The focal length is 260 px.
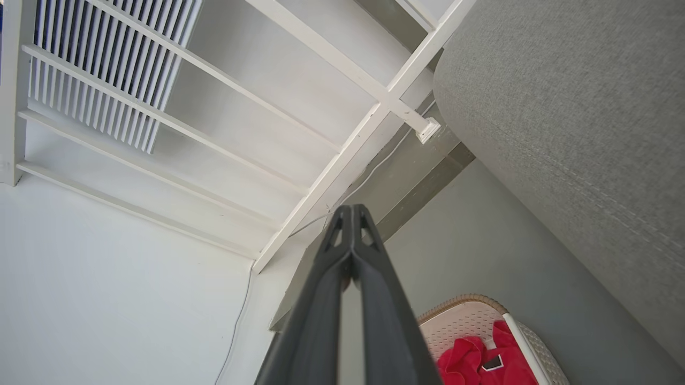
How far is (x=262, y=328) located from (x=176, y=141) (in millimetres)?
819

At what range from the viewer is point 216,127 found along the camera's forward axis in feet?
3.203

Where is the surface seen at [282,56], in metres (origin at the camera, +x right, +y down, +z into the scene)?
(-0.202, -0.448, 0.860)

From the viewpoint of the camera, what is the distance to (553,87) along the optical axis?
0.195 meters

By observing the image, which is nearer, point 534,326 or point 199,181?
point 534,326

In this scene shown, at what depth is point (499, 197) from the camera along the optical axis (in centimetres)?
56.7

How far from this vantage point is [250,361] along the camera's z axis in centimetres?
104.7

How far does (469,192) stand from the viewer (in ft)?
2.105

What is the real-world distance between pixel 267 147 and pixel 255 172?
12.6cm

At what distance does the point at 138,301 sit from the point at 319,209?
727 mm

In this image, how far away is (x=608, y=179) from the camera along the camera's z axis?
0.494ft

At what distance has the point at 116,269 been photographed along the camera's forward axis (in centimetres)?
84.7

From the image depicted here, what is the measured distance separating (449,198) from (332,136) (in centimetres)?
52.0

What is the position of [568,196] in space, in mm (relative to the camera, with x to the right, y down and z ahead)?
(158, 4, 180)

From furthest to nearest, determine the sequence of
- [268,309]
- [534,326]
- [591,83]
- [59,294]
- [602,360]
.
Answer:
[268,309] > [59,294] > [534,326] > [602,360] > [591,83]

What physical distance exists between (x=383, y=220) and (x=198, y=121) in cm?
76.2

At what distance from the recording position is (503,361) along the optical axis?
0.382m

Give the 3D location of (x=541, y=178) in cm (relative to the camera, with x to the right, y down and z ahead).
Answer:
(15.7, -1.0, 20.5)

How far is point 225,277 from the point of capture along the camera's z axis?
101.6 cm

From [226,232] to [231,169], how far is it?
25.5cm

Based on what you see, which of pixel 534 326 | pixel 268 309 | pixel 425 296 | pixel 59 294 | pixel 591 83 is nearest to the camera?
pixel 591 83

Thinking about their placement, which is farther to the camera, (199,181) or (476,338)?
(199,181)

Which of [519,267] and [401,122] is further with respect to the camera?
[401,122]
